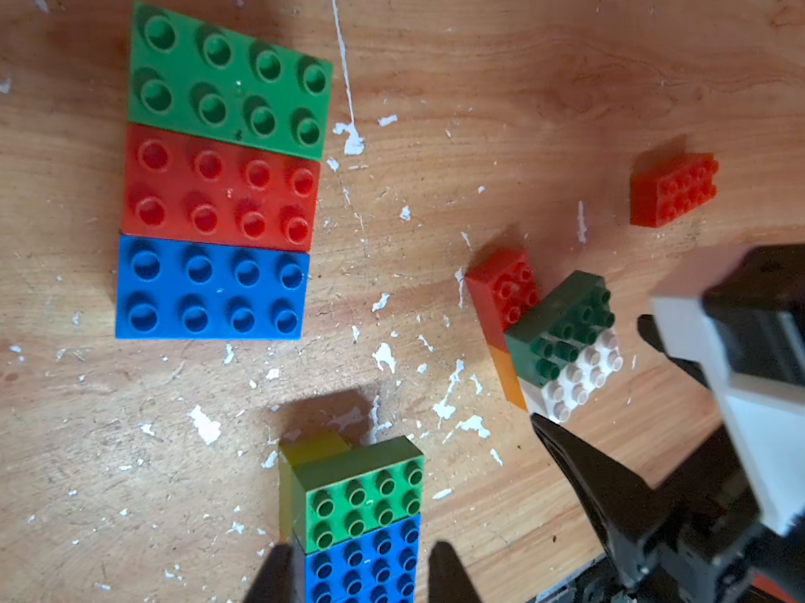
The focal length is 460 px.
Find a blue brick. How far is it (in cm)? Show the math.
Location: (191, 292)
Edge pixels: (117, 287), (304, 299)
Apparent span = √((304 − 117)² + (299 − 287)²) = 187 px
True span ≈ 6.3 cm
Distance from the camera = focal length × true span ÷ apparent span = 460 × 6.3 ÷ 187 = 15.5 cm
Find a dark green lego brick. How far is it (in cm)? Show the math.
Location: (218, 86)
Edge pixels: (130, 61), (329, 102)
Apparent span = √((329 − 130)² + (102 − 61)²) = 203 px
True span ≈ 6.3 cm
Distance from the camera = focal length × true span ÷ apparent span = 460 × 6.3 ÷ 203 = 14.3 cm
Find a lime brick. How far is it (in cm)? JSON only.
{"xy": [347, 492], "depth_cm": 21.0}
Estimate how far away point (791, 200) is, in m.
0.440
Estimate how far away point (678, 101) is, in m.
0.321
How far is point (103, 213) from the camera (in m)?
0.173
